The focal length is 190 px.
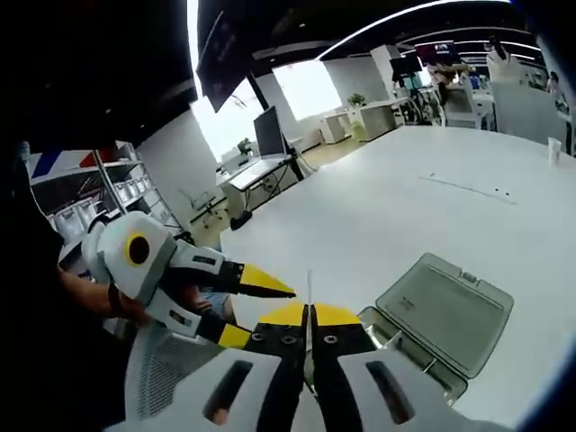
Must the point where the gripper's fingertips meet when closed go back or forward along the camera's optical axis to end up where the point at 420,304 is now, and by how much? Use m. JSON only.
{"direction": "forward", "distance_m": 0.060}

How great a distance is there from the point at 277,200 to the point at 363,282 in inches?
20.93

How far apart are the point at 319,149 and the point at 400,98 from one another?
2430 mm

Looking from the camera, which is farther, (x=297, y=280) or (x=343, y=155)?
(x=343, y=155)

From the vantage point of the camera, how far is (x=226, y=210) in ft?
12.102

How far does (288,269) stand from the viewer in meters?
0.387

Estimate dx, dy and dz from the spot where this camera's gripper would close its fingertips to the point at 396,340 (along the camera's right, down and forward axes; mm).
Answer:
(91, 78, 29)

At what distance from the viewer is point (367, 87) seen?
15.254 ft

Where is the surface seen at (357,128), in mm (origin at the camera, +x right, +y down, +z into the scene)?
(1223, -2008, 3776)

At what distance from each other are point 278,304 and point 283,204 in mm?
418

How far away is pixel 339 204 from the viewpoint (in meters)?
0.518

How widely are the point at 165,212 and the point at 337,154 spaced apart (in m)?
3.640

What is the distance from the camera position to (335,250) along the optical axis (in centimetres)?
37.8

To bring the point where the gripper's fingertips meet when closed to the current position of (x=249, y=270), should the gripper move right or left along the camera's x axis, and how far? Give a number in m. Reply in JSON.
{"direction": "left", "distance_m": 0.058}

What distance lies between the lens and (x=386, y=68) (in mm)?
4128

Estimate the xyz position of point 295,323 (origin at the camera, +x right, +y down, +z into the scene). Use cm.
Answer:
(-0.3, 5.0, 8.0)

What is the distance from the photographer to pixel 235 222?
674 mm

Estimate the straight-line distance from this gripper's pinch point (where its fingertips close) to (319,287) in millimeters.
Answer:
198

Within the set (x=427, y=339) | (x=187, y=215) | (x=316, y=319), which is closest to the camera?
(x=316, y=319)

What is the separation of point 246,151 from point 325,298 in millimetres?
2745

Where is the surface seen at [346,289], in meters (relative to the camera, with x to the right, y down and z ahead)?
(0.072, 0.116, 0.288)

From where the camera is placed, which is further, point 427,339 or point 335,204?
point 335,204

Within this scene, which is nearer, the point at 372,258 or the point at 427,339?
the point at 427,339

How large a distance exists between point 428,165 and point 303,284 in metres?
0.517

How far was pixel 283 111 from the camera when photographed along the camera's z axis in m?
4.265

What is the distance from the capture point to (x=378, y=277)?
0.917 feet

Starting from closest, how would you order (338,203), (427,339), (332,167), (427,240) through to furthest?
1. (427,339)
2. (427,240)
3. (338,203)
4. (332,167)
